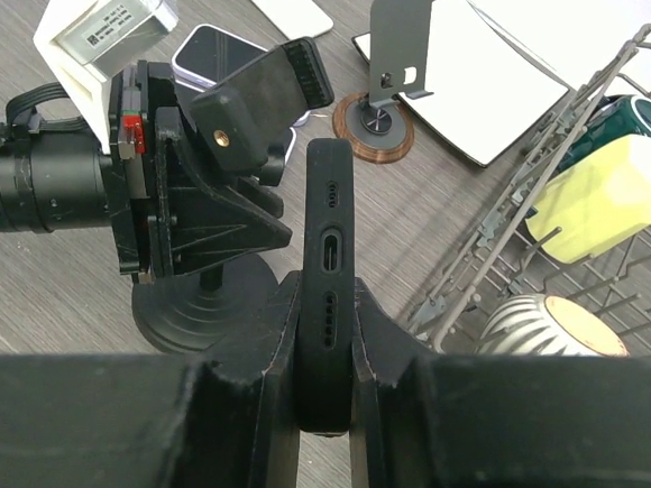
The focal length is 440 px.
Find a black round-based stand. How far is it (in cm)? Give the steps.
Location: (379, 134)
Edges: (334, 116), (412, 143)
Span in pixels = √((412 − 334)² + (143 − 116)²) = 83 px
Actual span ≈ 9.1 cm
Distance from the camera = focal length × actual span / span in pixels = 440 × 9.1 / 83 = 48.2 cm
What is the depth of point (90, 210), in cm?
21.7
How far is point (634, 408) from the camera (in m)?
0.03
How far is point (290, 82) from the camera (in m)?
0.22
